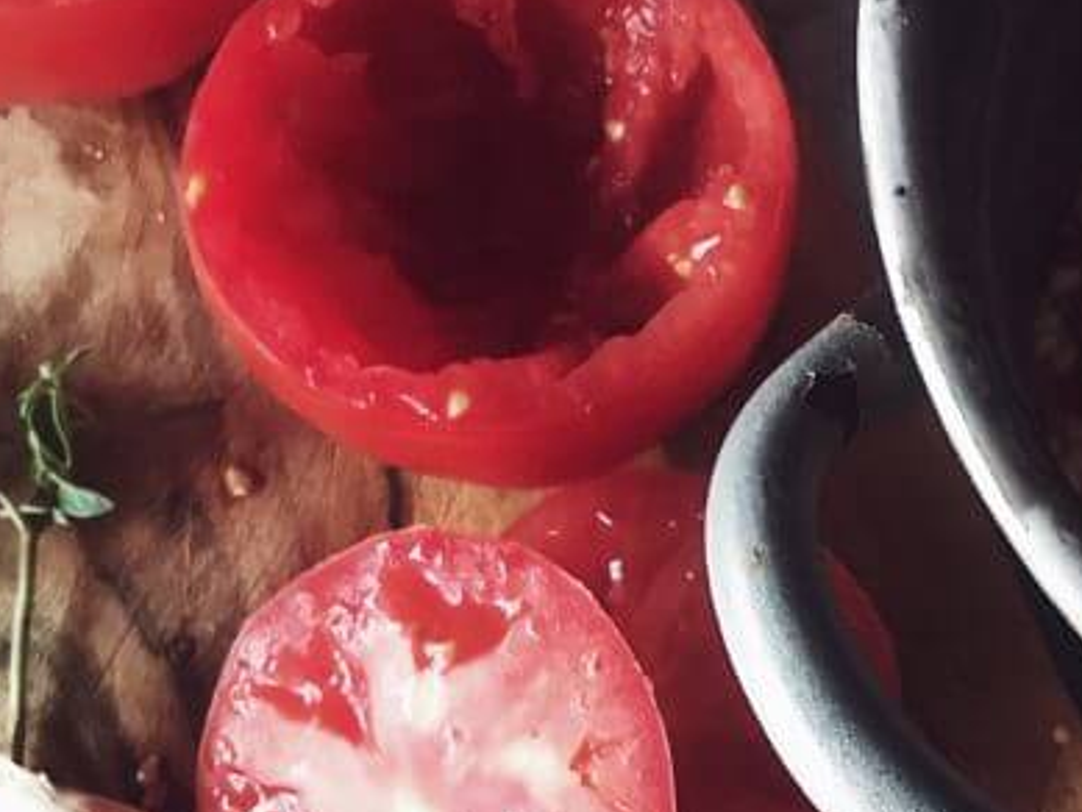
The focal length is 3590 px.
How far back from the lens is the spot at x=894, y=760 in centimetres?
~38.4 cm
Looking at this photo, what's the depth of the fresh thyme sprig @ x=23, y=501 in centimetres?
~47.0 cm
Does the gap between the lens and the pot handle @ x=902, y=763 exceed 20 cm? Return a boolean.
true
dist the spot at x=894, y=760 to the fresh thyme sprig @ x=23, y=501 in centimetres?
~14.4 cm
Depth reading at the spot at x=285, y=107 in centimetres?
~46.3 cm
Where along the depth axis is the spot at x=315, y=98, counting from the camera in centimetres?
~46.6 cm
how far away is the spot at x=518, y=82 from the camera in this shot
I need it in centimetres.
~47.6 cm
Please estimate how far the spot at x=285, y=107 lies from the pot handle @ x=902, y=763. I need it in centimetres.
~13.6 cm
